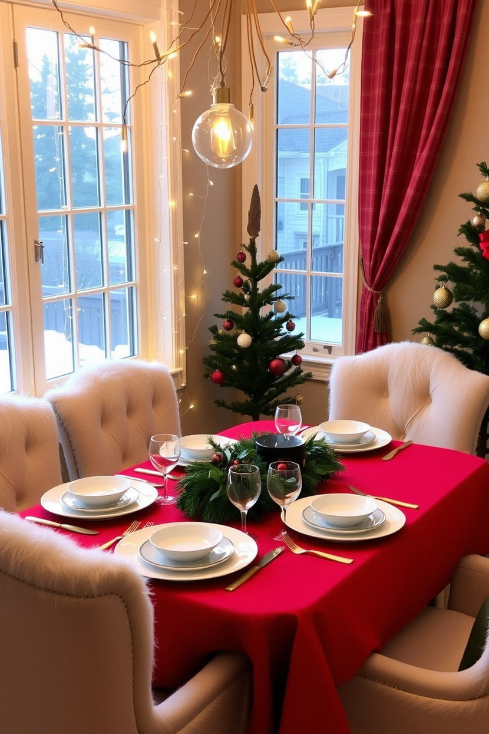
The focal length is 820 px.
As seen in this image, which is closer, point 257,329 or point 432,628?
point 432,628

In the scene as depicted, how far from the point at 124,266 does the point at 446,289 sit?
4.95 feet

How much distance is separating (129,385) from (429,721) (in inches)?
60.3

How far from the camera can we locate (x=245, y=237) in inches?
178

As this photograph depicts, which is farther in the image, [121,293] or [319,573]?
[121,293]

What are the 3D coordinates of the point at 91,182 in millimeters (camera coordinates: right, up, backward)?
(-678, 818, -3657)

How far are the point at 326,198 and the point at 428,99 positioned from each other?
0.79 m

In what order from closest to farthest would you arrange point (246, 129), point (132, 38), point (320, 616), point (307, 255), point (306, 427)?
point (320, 616) < point (246, 129) < point (306, 427) < point (132, 38) < point (307, 255)

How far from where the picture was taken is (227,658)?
5.42 feet

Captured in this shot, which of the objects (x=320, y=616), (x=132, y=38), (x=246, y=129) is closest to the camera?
(x=320, y=616)

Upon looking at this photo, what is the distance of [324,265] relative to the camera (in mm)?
4391

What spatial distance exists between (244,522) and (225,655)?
1.07 feet

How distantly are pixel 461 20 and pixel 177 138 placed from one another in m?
1.38

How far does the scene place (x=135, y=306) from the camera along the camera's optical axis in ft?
13.2

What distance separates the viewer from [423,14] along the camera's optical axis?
12.1 ft

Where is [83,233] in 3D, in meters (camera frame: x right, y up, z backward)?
(-0.71, 0.59, -3.65)

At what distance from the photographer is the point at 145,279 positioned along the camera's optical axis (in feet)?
13.3

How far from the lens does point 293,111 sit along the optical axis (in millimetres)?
4335

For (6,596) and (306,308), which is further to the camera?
(306,308)

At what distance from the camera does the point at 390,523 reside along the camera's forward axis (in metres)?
1.97

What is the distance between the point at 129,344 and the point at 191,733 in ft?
8.77

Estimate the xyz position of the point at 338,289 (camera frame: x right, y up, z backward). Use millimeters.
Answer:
(504, 414, -4388)

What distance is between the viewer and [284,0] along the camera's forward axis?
13.6 feet
